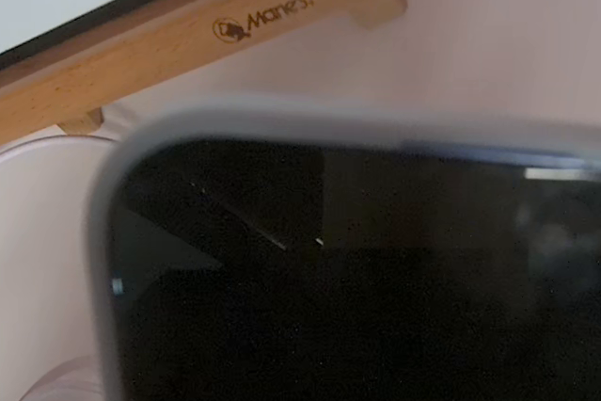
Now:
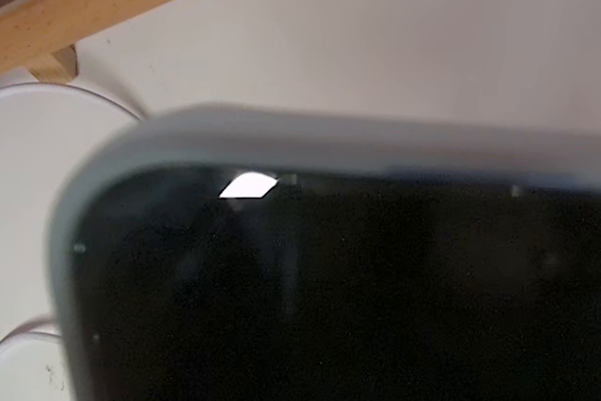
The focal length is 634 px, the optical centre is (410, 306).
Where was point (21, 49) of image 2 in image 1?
[58, 110]
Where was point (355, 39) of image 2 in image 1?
[394, 87]
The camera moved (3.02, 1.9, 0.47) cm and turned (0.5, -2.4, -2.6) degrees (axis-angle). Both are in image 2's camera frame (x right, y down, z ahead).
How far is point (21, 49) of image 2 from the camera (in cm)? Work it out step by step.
Match in image 1: (58, 110)
Lens distortion: small, but non-square pixels can throw off triangulation
Depth ≈ 25.0 cm
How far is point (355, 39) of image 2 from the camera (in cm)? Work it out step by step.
Match in image 1: (394, 87)
Lens distortion: small, but non-square pixels can throw off triangulation
Depth ≈ 25.1 cm
